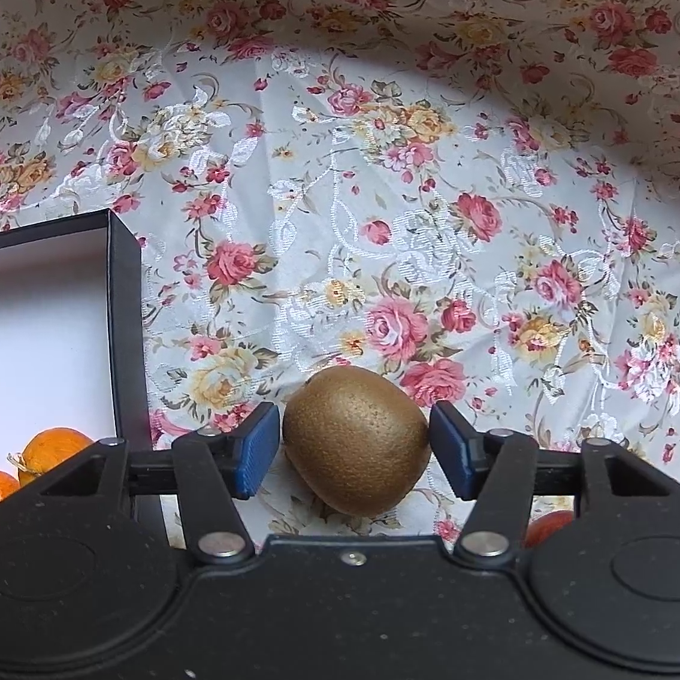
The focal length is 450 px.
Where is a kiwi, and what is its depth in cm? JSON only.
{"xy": [352, 432], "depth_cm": 13.5}
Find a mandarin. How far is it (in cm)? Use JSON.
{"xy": [53, 446], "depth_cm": 13.5}
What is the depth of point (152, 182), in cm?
20.3
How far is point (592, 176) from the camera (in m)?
0.233
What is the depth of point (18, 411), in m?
0.161
